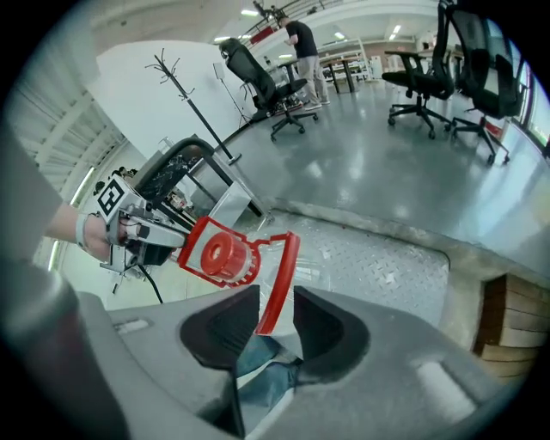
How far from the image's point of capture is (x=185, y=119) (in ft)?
5.85

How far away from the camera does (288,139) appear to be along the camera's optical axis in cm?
129.5

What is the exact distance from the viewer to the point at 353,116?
1065 mm

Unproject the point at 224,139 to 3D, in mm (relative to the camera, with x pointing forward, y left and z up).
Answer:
(2726, 1294, 2067)

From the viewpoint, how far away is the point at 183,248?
0.20 meters

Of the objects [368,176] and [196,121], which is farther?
[196,121]

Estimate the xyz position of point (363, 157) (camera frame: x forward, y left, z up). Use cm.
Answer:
(69.0, -54.6, 42.4)

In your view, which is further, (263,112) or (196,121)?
(263,112)

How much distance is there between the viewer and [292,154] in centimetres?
105.6

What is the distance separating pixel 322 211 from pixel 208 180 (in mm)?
1622

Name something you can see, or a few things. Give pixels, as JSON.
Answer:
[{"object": "coat stand", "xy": [185, 94]}]

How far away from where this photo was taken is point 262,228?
863 millimetres

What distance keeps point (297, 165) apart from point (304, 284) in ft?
2.65

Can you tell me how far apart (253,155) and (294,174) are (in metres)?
0.83

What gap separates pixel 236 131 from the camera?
9.460ft

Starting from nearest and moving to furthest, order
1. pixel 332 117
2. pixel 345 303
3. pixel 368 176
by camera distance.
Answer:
pixel 345 303
pixel 368 176
pixel 332 117

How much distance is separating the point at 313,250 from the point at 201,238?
55.0 centimetres

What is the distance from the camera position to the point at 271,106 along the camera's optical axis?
1.10m
